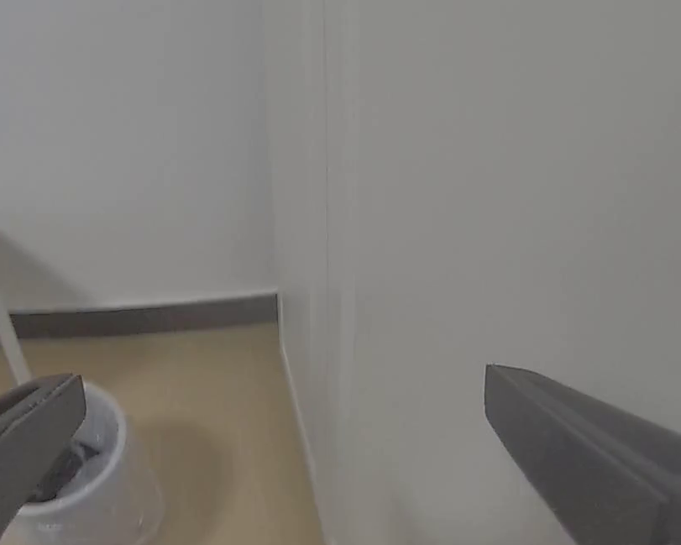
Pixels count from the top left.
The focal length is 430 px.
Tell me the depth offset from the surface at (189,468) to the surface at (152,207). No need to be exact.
Approx. 133 mm

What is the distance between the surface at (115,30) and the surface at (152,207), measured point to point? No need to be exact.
Approx. 389 mm

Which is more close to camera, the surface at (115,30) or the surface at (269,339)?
The surface at (115,30)

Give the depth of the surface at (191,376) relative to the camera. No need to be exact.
Approx. 960 mm

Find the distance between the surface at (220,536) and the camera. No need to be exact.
Approx. 657 mm

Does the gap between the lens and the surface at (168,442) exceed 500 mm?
Yes

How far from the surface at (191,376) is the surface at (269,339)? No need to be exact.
Approx. 216 mm

